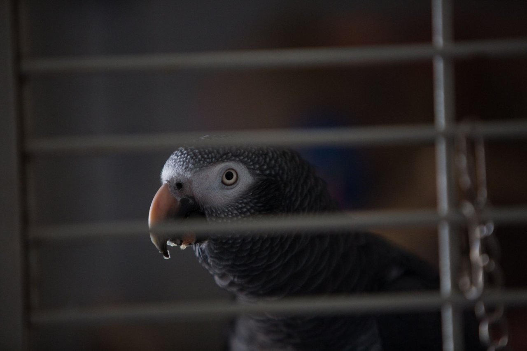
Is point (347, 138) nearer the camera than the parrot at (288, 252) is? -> yes
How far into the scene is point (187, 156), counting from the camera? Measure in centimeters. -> It's about 27.8 centimeters away.
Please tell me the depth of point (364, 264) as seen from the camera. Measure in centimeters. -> 32.4 centimeters or so.
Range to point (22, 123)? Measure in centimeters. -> The depth is 22.0 centimeters.
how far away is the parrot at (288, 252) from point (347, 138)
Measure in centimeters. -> I'd say 9.1 centimeters.
